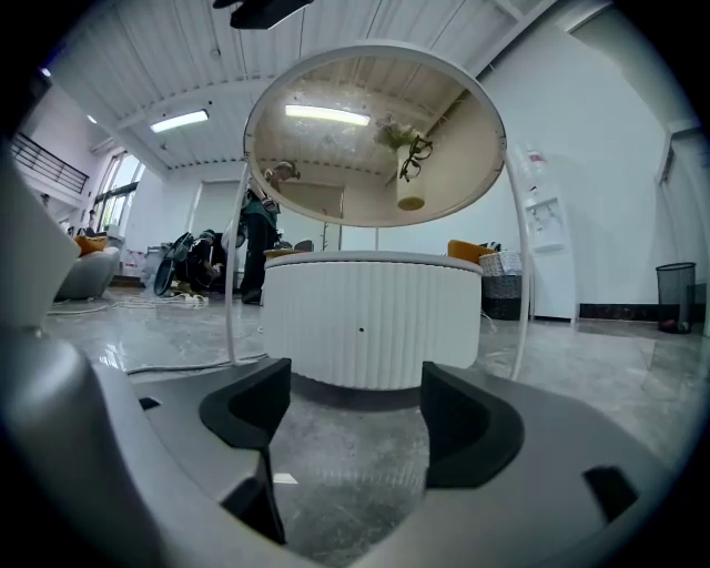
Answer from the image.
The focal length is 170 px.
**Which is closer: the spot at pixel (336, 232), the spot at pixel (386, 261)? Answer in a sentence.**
In the comparison between the spot at pixel (336, 232) and the spot at pixel (386, 261), the closer to the camera is the spot at pixel (386, 261).

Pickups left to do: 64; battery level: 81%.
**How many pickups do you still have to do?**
I still have 64 pickups left to do.

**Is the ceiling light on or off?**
The ceiling light is on.

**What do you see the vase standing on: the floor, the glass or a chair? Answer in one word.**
Glass

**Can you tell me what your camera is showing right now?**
My gripper is open on a grey floor in a bright white room, facing a glass-topped table and a round white ribbed piece of furniture, with a person standing behind them.

